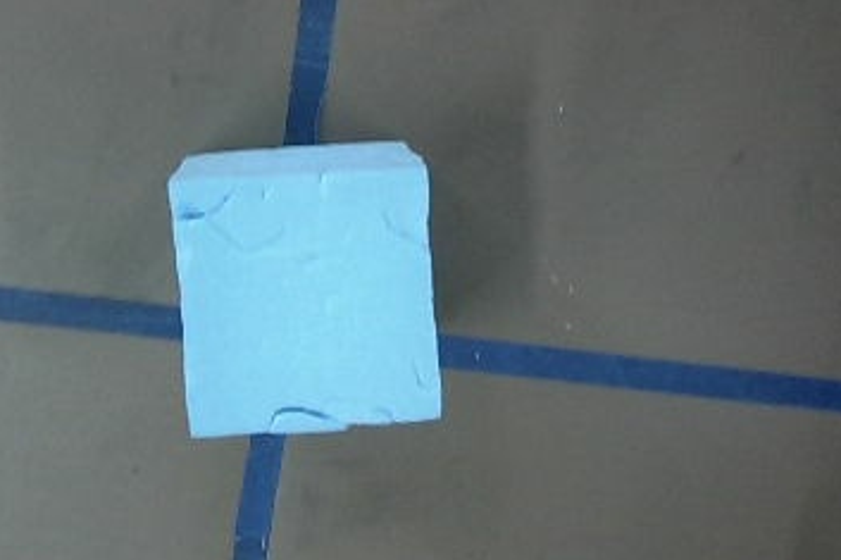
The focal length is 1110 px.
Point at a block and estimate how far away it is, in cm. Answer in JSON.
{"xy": [301, 239], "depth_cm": 25.0}
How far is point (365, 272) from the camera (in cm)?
25.2
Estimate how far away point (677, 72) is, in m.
0.309
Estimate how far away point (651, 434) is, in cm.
32.7
